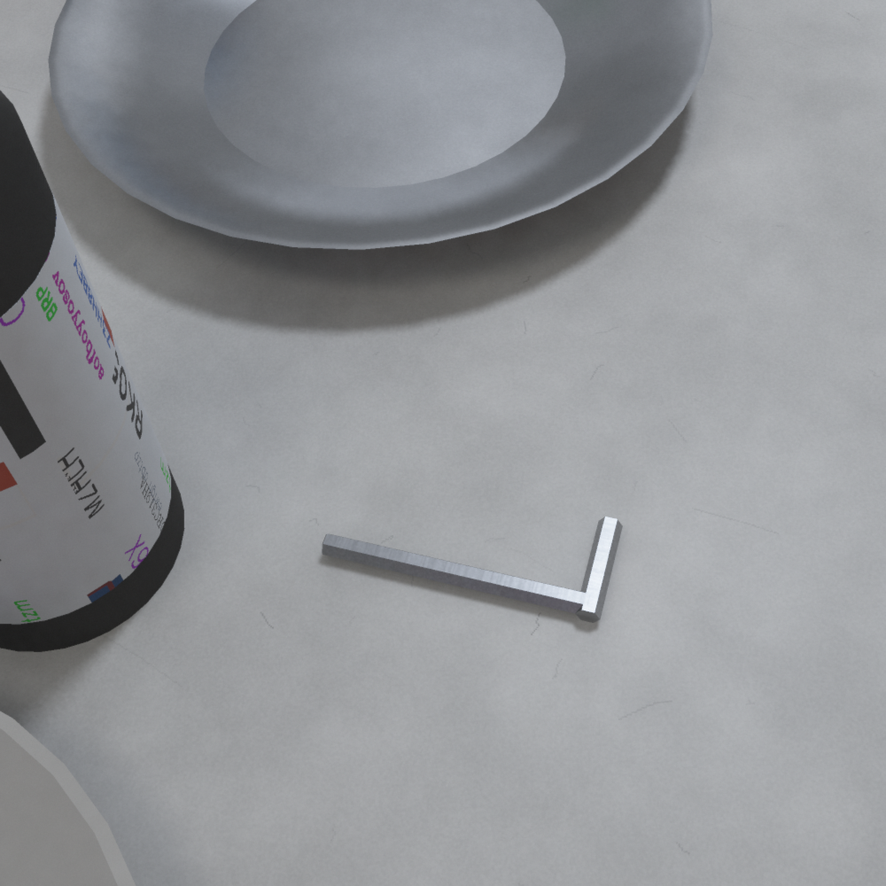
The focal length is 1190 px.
Q: Distance of the hex key located at column 494, row 581 from the lens (centimeters)? Return JSON.
A: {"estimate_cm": 28.6}
Q: I'd like to know the distance between the hex key located at column 494, row 581 and the point at column 701, row 480. Answer in centimeters. Return JSON.
A: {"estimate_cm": 6.2}
Q: Which of the point at column 233, row 278 or the point at column 128, row 727 is the shorter distance from the camera? Return JSON.
A: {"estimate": "point at column 128, row 727"}
Q: Looking at this photo, is the point at column 701, row 480 or the point at column 47, row 539 farther from where the picture was taken? Return JSON.
A: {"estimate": "point at column 701, row 480"}
Q: how far between the point at column 47, row 539 and the point at column 54, row 579
Answer in centimeters. Return JSON.
A: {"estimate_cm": 1.5}
Q: Which object, the point at column 609, row 678 or the point at column 77, row 393, has more distance to the camera? Return JSON.
A: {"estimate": "point at column 609, row 678"}
